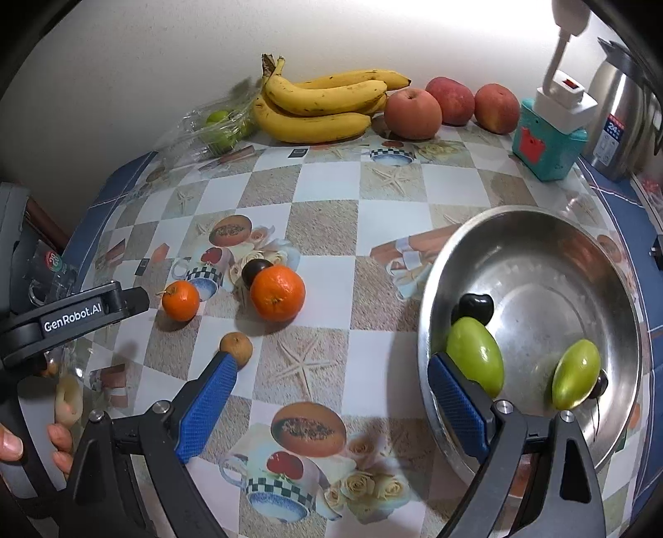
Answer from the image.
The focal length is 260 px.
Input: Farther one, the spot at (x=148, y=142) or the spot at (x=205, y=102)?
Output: the spot at (x=148, y=142)
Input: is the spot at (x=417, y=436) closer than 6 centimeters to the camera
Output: no
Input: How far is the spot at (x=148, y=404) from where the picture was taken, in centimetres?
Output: 17.5 centimeters
